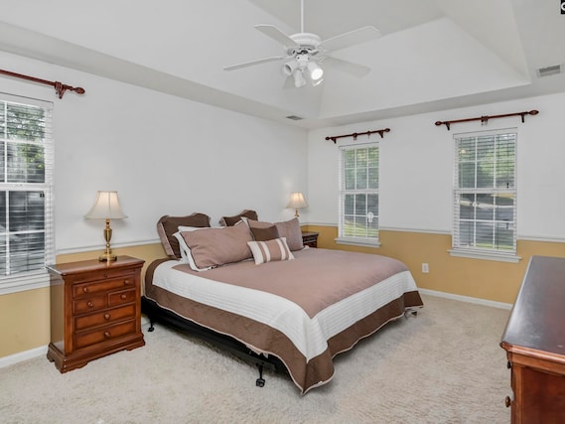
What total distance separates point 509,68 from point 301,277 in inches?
118

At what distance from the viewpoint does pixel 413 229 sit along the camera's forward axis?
4.84 metres

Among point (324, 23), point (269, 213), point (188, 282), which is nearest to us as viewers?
point (188, 282)

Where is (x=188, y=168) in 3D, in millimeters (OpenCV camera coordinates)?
(-1111, -512, 4040)

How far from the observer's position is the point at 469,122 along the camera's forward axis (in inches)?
173

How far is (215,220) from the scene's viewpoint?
4.36 meters

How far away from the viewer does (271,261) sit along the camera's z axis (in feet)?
11.6

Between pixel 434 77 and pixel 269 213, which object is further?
pixel 269 213

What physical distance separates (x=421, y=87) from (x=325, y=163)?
6.32ft

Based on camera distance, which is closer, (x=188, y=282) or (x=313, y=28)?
(x=188, y=282)

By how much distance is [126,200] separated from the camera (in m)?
3.48

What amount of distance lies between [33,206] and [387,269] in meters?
3.22

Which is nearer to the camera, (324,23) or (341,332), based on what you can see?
(341,332)

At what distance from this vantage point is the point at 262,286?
2635 millimetres

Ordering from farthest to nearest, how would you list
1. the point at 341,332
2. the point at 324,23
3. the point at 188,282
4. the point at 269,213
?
1. the point at 269,213
2. the point at 324,23
3. the point at 188,282
4. the point at 341,332

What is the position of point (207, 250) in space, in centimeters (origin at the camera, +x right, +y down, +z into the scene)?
(-72, 37, 330)

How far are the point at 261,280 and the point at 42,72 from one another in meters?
2.54

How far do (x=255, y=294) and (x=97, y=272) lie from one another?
1310 millimetres

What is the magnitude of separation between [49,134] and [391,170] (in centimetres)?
414

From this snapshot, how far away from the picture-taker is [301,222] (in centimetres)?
586

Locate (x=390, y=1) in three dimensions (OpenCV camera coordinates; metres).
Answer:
(1.03, -2.00, 3.35)

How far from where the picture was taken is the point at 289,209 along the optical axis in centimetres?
554

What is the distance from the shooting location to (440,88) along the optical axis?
4074mm
